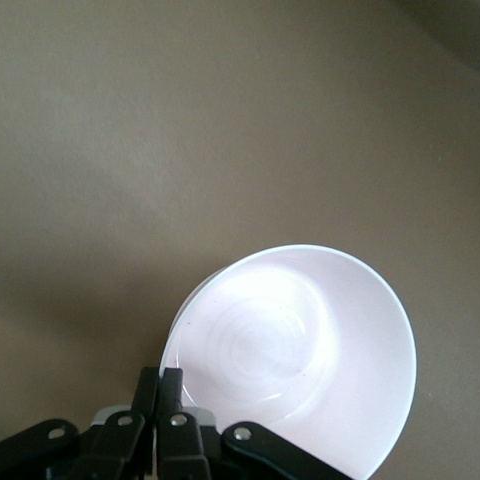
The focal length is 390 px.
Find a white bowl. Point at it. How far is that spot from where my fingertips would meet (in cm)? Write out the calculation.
Where the fingertips would meet: pixel (160, 390), depth ≈ 16.4 cm
White bowl: pixel (292, 342), depth ≈ 20.6 cm
Forward = object depth - fingertip depth = 20.6 - 16.4 = 4.2 cm
Right of the fingertips ≈ 6.8 cm
Down from the fingertips ≈ -1.0 cm
Distance = sqrt(forward^2 + right^2 + down^2) = sqrt(4.2^2 + 6.8^2 + (-1.0)^2) = 8.1 cm
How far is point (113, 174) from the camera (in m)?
0.273
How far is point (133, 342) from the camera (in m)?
0.284
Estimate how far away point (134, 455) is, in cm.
10.4
